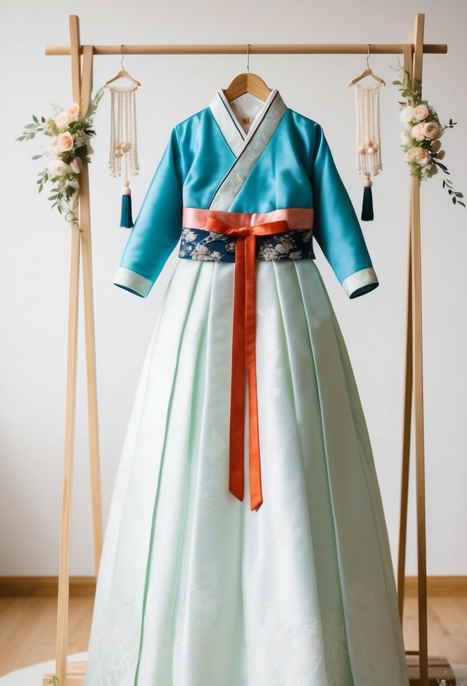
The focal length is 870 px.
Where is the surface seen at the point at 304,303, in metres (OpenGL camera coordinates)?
(0.19, 0.11, -2.39)

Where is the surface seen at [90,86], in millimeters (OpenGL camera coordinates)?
(-413, 738, -2541)

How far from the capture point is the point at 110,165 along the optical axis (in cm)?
248

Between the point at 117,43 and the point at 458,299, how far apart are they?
1685 mm

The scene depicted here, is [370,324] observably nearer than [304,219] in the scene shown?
No

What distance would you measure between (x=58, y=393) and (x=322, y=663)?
180 centimetres

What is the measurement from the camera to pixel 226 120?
8.01 feet

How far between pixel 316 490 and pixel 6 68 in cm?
223

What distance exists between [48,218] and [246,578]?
73.8 inches

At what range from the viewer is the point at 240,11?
11.3ft

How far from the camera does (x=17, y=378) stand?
11.8ft

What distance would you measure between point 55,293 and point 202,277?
129 cm

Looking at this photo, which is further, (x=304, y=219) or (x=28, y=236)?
(x=28, y=236)

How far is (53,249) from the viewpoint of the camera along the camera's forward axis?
3.54 meters

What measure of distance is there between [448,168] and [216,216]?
1450 millimetres

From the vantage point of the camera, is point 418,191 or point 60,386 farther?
point 60,386

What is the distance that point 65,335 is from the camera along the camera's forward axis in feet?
11.7

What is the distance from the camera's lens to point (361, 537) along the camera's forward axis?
2.32 m

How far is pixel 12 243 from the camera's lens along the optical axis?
11.7 feet

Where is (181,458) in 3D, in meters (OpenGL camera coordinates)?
(-0.14, -0.31, -2.30)

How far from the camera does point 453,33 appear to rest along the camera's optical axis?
136 inches
